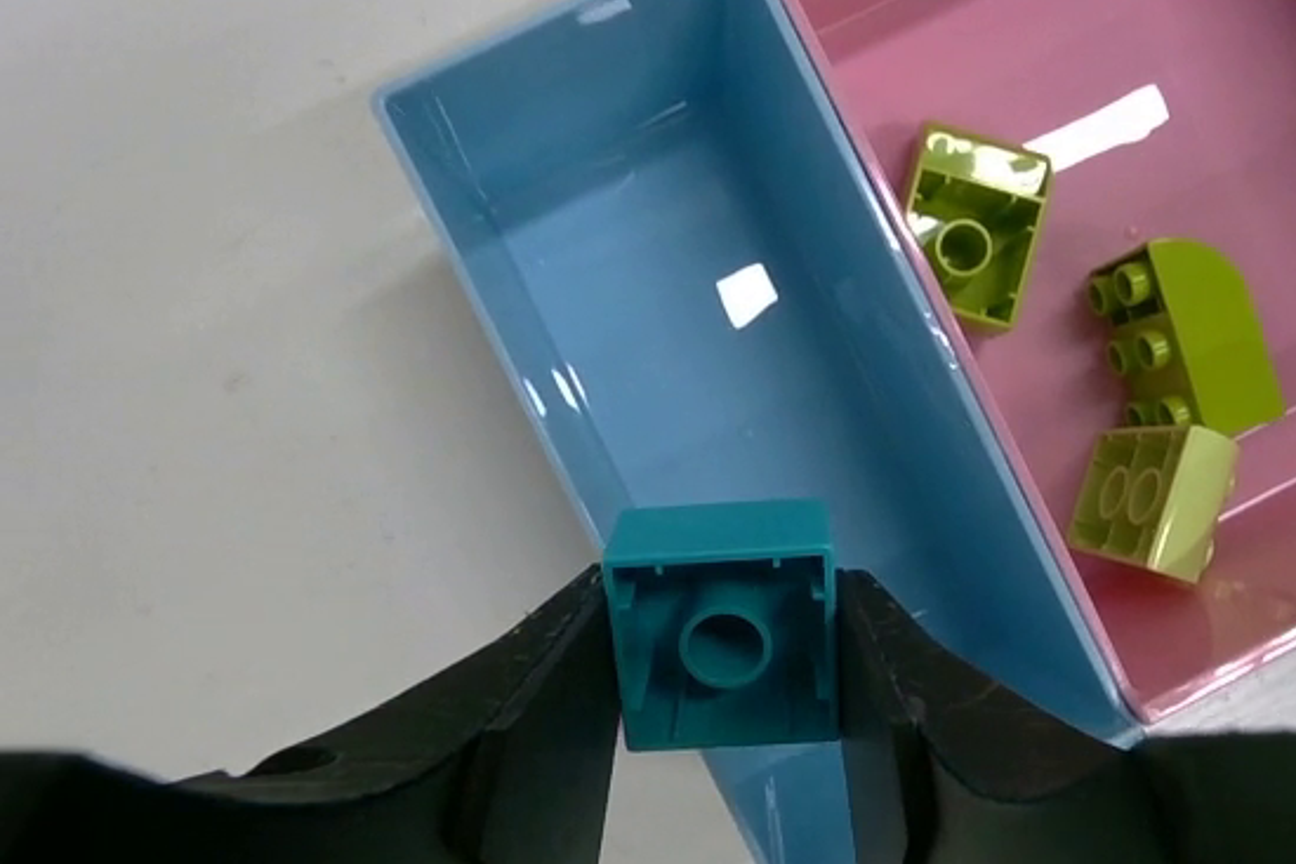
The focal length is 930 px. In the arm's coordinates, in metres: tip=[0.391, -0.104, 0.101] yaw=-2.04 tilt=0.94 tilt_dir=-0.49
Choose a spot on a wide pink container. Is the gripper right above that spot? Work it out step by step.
Wide pink container: at (1275, 85)
Going straight down, the gripper lands at: (724, 586)
Offset right in the image ≈ 0.142 m
Offset up in the image ≈ 0.124 m
Image right, in the arm's axes = (cos(yaw), sin(yaw)) = (cos(-2.04), sin(-2.04)) = (-0.452, -0.892)
Image up, in the arm's axes = (-sin(yaw), cos(yaw)) = (0.892, -0.452)
Move = offset right × image right + offset up × image up = 0.142 × (-0.452, -0.892) + 0.124 × (0.892, -0.452) = (0.046, -0.183) m
Goal = tip + move = (0.391, -0.104) + (0.046, -0.183) = (0.437, -0.287) m
Length of the move = √(0.046² + (-0.183)²) = 0.189 m
Lined up (within 0.02 m)? 0.189 ≥ 0.02, so no
